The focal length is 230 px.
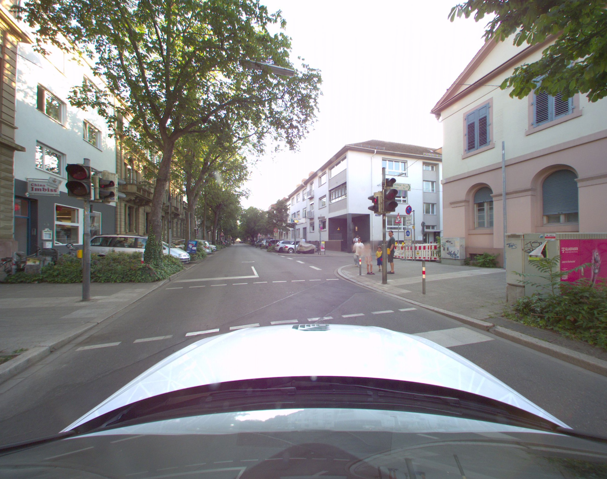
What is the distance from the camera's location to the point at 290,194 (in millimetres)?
46163

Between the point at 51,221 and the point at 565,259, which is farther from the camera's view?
the point at 51,221

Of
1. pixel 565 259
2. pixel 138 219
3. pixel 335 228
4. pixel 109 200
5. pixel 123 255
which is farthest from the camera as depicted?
pixel 335 228

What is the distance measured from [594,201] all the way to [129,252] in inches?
736

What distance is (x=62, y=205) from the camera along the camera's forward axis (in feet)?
40.4

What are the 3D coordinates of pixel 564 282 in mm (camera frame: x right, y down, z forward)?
(4142, 706, 3661)

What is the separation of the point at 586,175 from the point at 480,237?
13.6 feet

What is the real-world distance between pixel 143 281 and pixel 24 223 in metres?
8.98

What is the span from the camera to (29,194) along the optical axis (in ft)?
34.0

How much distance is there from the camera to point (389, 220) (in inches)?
1123

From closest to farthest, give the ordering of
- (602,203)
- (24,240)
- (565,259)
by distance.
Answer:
(565,259), (602,203), (24,240)

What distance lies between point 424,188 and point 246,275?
80.8 feet

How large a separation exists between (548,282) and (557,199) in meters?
7.28

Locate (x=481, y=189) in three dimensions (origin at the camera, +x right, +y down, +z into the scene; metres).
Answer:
(8.53, -2.36, 11.18)

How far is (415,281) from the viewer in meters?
7.75

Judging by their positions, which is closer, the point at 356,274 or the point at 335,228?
the point at 356,274

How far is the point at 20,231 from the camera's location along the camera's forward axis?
1095 cm

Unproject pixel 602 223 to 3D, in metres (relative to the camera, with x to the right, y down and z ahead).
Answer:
(9.31, -0.46, 7.16)

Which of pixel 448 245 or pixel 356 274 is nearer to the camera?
pixel 356 274

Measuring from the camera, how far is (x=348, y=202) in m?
23.2

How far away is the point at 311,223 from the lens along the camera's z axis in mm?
35478

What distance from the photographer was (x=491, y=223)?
1092 cm

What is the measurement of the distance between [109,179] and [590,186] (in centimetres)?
1442
